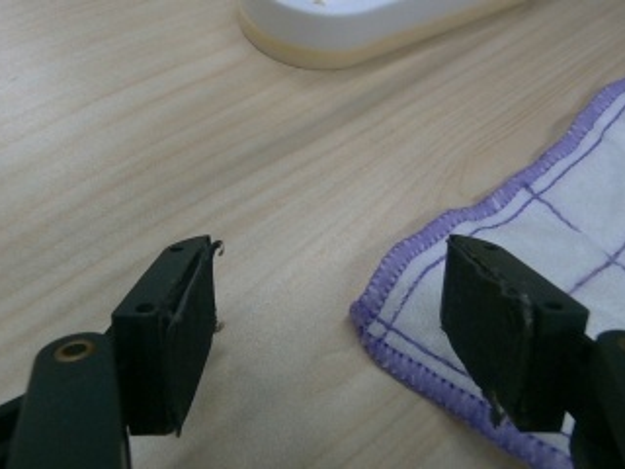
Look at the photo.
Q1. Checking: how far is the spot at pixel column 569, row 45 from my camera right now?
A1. 0.200 metres

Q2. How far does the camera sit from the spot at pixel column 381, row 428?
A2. 0.112 metres

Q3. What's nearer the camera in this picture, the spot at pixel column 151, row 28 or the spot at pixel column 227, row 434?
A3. The spot at pixel column 227, row 434

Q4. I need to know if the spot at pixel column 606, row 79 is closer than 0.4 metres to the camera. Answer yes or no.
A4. Yes

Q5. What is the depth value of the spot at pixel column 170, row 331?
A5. 0.068 metres

